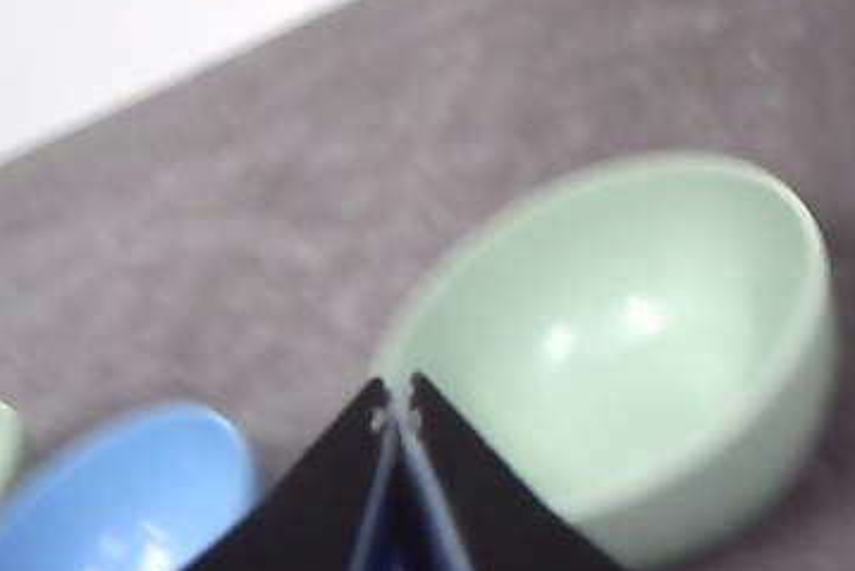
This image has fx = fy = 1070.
fingertip-to-blue bowl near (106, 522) distance: 307 millimeters.
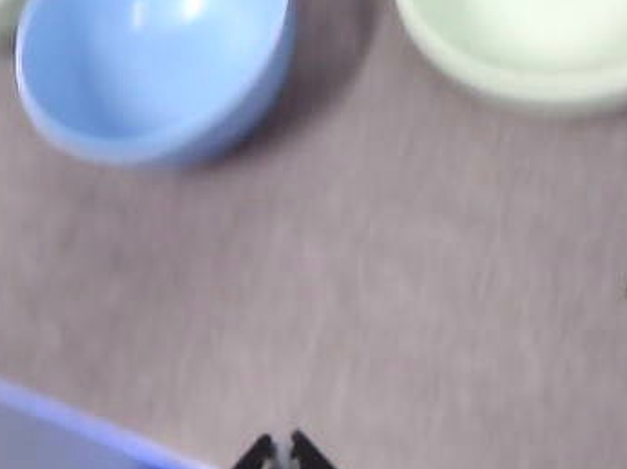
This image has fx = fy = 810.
fingertip-to-blue bowl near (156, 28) distance: 344 millimeters.
